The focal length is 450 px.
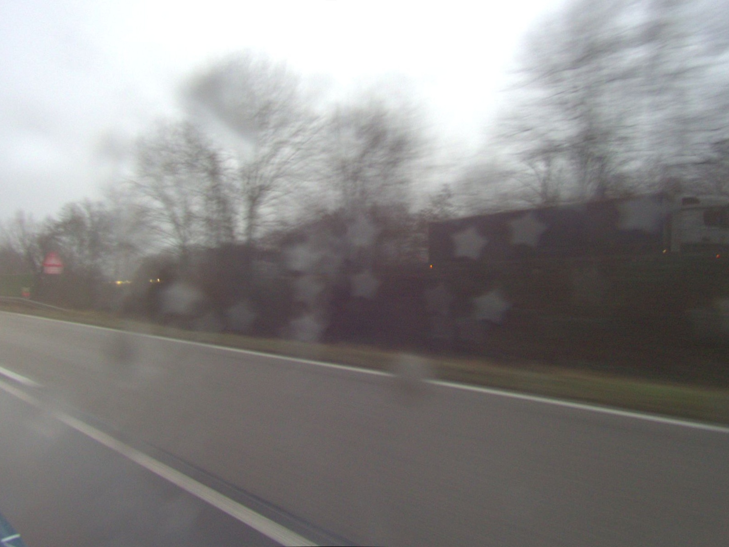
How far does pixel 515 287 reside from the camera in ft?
34.8

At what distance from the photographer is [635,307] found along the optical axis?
32.4ft

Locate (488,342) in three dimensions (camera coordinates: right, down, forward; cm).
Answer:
(291, 158, 1099)

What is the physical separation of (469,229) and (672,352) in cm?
477

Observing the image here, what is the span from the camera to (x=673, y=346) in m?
10.1

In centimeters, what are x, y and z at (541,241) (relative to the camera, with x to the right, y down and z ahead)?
(393, -69, 1044)

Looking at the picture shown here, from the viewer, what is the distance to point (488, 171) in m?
13.2

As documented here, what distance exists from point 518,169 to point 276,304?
8111mm

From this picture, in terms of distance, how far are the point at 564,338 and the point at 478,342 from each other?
76.6 inches

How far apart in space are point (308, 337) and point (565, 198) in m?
8.06

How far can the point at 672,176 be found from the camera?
10415mm

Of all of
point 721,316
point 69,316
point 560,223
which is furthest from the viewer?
point 69,316

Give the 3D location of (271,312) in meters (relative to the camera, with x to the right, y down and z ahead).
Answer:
(-3.00, 1.22, 14.46)

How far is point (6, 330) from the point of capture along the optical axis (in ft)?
42.0

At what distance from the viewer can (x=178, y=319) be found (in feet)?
57.1

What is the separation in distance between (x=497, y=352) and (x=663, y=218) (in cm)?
415

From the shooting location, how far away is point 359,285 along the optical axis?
571 inches

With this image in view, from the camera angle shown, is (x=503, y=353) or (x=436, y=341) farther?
(x=436, y=341)

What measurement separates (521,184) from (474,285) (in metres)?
3.52

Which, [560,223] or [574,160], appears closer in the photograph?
[560,223]

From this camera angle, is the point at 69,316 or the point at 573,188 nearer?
the point at 573,188

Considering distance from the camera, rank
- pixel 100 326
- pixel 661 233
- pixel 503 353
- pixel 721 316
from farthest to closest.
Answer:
1. pixel 100 326
2. pixel 503 353
3. pixel 661 233
4. pixel 721 316

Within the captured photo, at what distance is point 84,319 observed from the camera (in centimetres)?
1542
